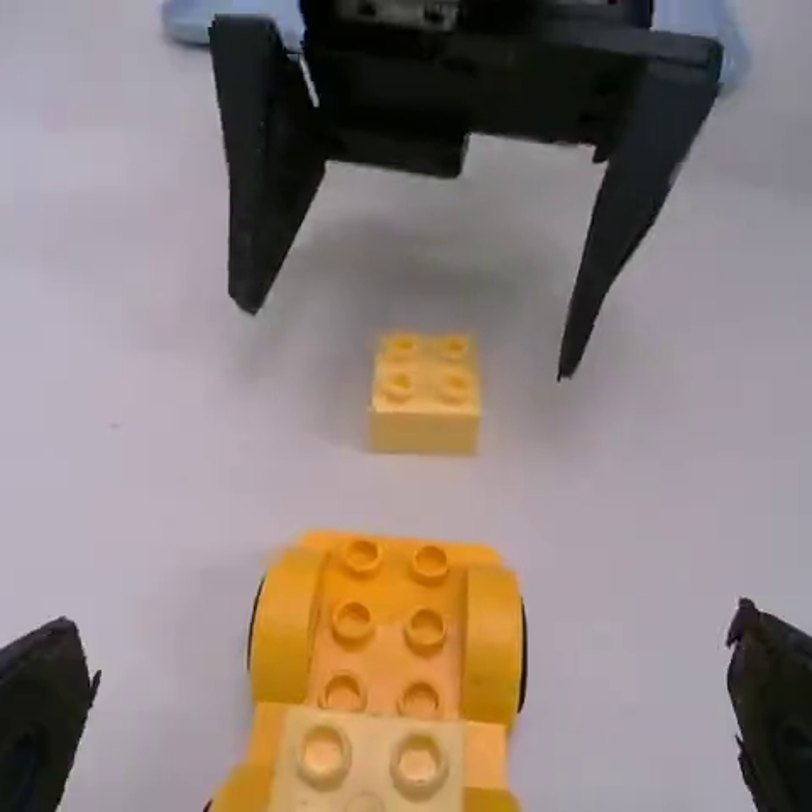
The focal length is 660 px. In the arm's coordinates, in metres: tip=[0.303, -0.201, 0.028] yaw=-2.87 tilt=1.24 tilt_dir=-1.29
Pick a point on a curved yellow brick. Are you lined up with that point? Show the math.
Curved yellow brick: pixel (285, 621)
Where the gripper would land if lowered straight down: (417, 731)
Offset right in the picture ≈ -0.027 m
Offset up in the picture ≈ 0.024 m
Picture right, in the arm's axes = (cos(yaw), sin(yaw)) = (cos(-2.87), sin(-2.87)) = (-0.963, -0.268)
Picture up, in the arm's axes = (-sin(yaw), cos(yaw)) = (0.268, -0.963)
Move = offset right * picture right + offset up * picture up = -0.027 * (-0.963, -0.268) + 0.024 * (0.268, -0.963) = (0.032, -0.016) m
New position = tip + move = (0.303, -0.201) + (0.032, -0.016) = (0.335, -0.217) m
Distance to move = sqrt(0.032^2 + (-0.016)^2) = 0.036 m
Lined up (within 0.02 m)? 0.036 >= 0.02, so no
